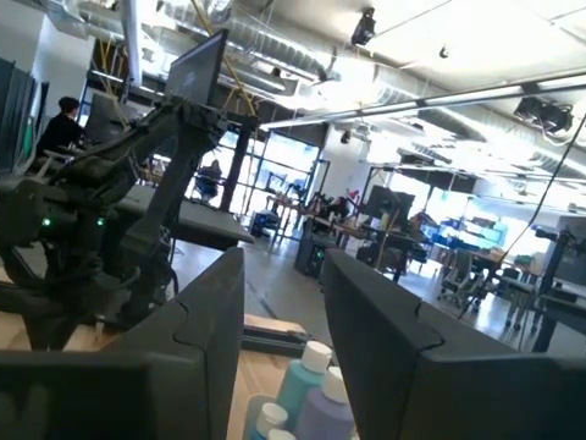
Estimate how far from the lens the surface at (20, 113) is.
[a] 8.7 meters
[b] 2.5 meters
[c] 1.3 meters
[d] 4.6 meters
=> d
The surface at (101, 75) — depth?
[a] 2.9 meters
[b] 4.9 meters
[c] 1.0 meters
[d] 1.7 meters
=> b
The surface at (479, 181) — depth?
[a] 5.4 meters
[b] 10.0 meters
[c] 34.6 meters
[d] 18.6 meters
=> a
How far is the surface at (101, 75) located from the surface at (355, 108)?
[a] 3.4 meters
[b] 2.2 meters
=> a
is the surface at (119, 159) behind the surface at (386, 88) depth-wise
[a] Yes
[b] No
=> b
